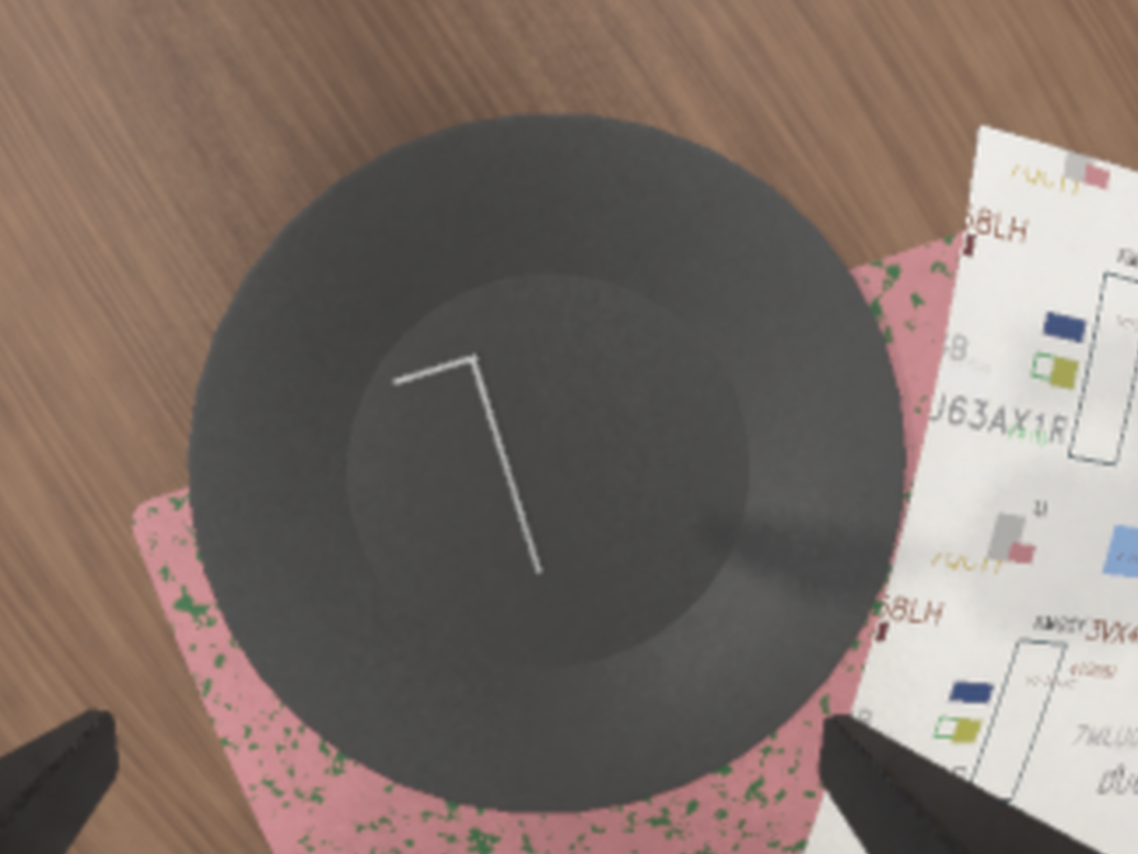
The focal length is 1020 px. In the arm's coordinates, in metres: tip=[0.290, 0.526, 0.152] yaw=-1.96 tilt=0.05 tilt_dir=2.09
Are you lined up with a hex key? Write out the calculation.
Hex key: at (495, 432)
Going straight down, the gripper lands at: (492, 440)
Offset right in the image ~ 0.001 m
Offset up in the image ~ 0.004 m
Image right, in the arm's axes = (cos(yaw), sin(yaw)) = (cos(-1.96), sin(-1.96)) = (-0.379, -0.925)
Image up, in the arm's axes = (-sin(yaw), cos(yaw)) = (0.925, -0.379)
Move = offset right * image right + offset up * image up = 0.001 * (-0.379, -0.925) + 0.004 * (0.925, -0.379) = (0.003, -0.002) m
New position = tip + move = (0.290, 0.526) + (0.003, -0.002) = (0.293, 0.524) m
Length of the move = sqrt(0.003**2 + (-0.002)**2) = 0.004 m
Lined up (within 0.02 m)? 0.004 < 0.02, so yes
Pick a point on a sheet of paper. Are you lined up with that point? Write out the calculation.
Sheet of paper: at (1104, 502)
Going straight down, the gripper lands at: (492, 440)
Offset right in the image ~ 0.238 m
Offset up in the image ~ -0.026 m
Image right, in the arm's axes = (cos(yaw), sin(yaw)) = (cos(-1.96), sin(-1.96)) = (-0.379, -0.925)
Image up, in the arm's axes = (-sin(yaw), cos(yaw)) = (0.925, -0.379)
Move = offset right * image right + offset up * image up = 0.238 * (-0.379, -0.925) + (-0.026) * (0.925, -0.379) = (-0.114, -0.210) m
New position = tip + move = (0.290, 0.526) + (-0.114, -0.210) = (0.176, 0.316) m
Length of the move = sqrt((-0.114)**2 + (-0.210)**2) = 0.239 m
Lined up (within 0.02 m)? 0.239 >= 0.02, so no
